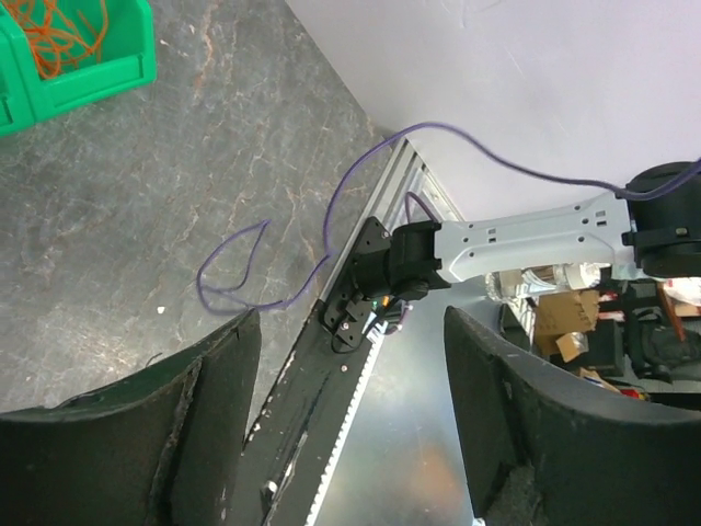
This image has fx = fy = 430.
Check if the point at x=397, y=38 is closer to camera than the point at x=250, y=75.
No.
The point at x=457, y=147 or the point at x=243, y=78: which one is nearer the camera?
point at x=243, y=78
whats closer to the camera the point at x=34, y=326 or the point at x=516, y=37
point at x=34, y=326
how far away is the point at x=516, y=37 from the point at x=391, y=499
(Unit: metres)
0.659
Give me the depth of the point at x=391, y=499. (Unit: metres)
0.577
